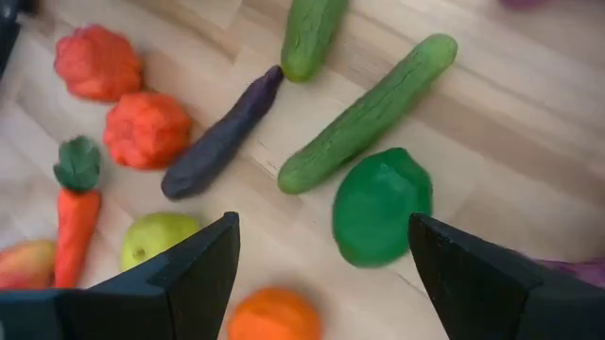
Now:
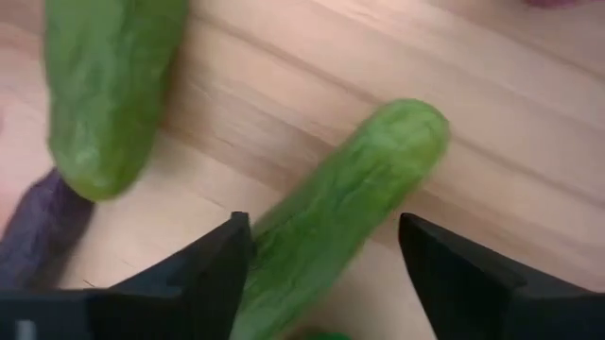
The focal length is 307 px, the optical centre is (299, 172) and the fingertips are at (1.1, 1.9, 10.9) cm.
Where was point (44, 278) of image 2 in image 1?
[244, 131]
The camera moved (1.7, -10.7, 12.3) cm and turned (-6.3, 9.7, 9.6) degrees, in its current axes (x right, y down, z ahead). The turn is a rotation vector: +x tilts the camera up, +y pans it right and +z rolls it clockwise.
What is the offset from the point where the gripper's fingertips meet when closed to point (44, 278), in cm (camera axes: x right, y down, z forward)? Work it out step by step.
Same point in image 1: (244, 131)
Lens distortion: small
Without the rotation = (244, 131) rotated by (6.3, -9.7, -9.6) degrees = (177, 108)
Parallax in y = 108 - 278 = -170 px
Pixels from centre = 108 - 172 = -64 px
Depth = (focal length · move down - pixels from centre · move ahead) / parallax = (307 · (-10.7) - (-64) · 12.3) / (-170) = (-3284.9 - (-787.2)) / (-170) = -2497.7 / (-170) = 14.7 cm
Right of the camera ≈ -12.4 cm
Down from the camera ≈ 5.1 cm
From the fingertips = (right, down, depth) - fingertips = (-12.4, 5.1, 14.7) - (1.1, 1.9, 10.9) = (-13.5, 3.2, 3.8) cm
Between the fingers? no
